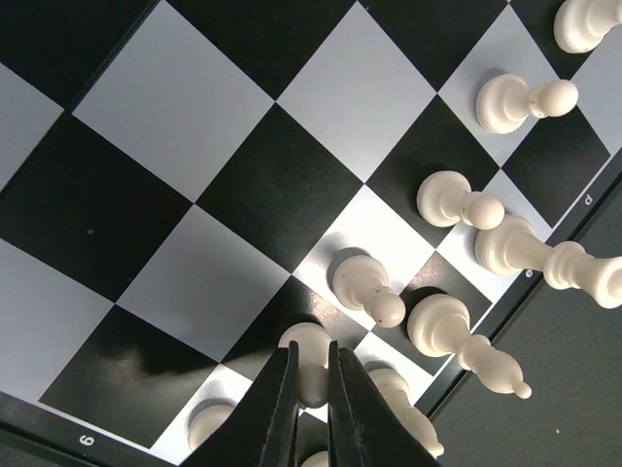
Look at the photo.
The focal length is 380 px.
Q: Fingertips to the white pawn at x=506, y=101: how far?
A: Right now, the white pawn at x=506, y=101 is 8.6 cm from the gripper tips.
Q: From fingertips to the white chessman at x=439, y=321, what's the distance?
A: The separation between the fingertips and the white chessman at x=439, y=321 measures 4.0 cm.
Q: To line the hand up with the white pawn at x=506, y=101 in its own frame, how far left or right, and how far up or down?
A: To line the gripper up with the white pawn at x=506, y=101 in its own frame, it should move 5.0 cm right and 6.0 cm up.
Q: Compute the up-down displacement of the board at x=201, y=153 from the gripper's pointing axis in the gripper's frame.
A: In the wrist camera image, the vertical offset of the board from the gripper's pointing line is 5.0 cm up.
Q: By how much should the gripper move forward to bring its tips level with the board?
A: Along the tool axis, the board sits beyond the tool tip by 1.7 cm.
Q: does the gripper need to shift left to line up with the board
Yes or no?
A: Yes
